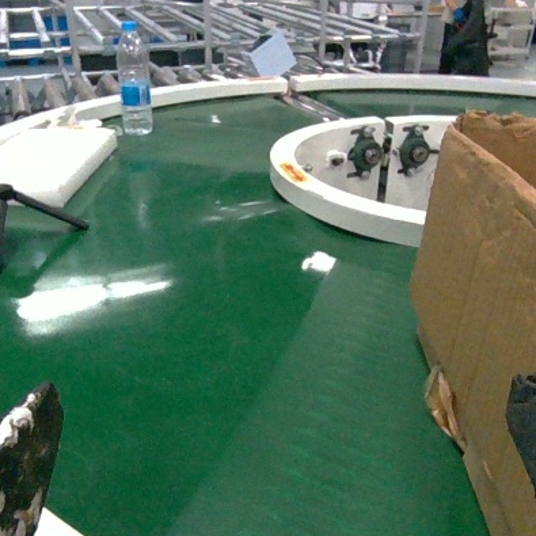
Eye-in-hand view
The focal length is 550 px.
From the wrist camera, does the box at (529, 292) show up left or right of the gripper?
Right
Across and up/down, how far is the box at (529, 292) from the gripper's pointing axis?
Right: 13.7 cm; down: 7.6 cm
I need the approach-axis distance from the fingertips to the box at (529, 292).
15.6 cm
